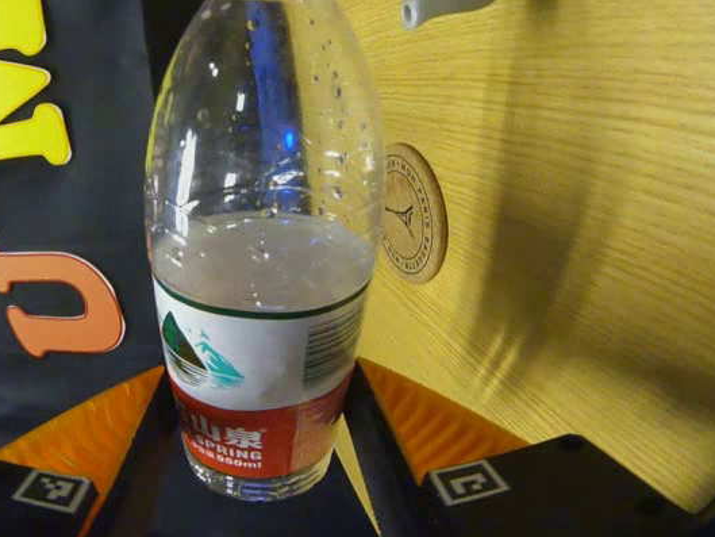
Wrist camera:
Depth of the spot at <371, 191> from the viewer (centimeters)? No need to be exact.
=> 10
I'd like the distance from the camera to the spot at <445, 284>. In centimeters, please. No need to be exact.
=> 30
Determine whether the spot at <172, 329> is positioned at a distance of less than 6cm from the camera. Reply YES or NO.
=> NO.
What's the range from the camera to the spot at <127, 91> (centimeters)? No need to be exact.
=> 51
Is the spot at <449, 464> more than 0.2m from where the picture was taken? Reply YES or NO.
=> NO.
